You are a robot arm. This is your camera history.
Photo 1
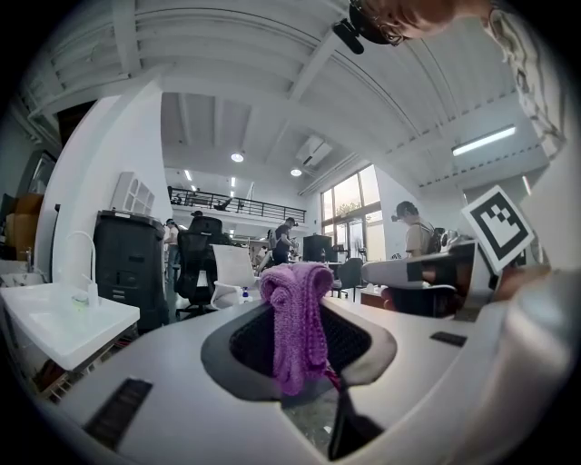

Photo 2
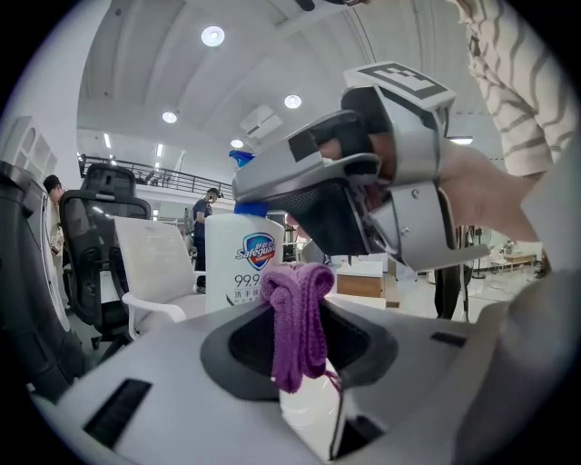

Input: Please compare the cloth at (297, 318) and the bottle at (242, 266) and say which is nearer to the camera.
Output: the cloth
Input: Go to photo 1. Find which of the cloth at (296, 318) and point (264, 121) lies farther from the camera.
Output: point (264, 121)
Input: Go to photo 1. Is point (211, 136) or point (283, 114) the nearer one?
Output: point (283, 114)
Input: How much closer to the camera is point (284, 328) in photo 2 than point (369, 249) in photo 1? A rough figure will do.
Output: 14 ft
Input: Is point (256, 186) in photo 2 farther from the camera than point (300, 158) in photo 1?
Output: no
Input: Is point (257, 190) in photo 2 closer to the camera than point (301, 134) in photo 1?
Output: yes
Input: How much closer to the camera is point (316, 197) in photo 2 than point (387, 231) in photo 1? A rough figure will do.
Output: 12 ft
